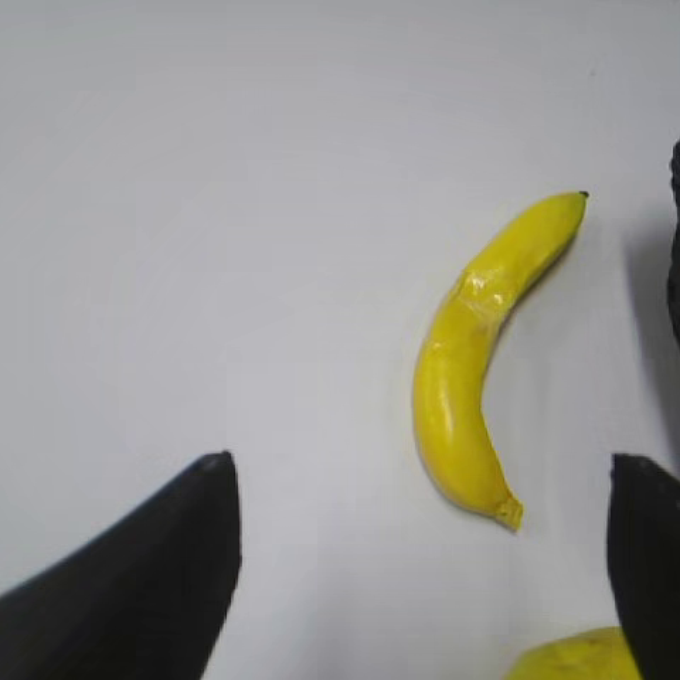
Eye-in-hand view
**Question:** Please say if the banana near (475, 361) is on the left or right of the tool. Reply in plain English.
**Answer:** Relative to my fingers, the banana near (475, 361) is on my right.

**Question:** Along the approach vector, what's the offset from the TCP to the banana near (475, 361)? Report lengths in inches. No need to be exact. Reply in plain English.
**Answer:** Looking down the gripper's axis, the fingertips are behind the banana near (475, 361) by 8 inches.

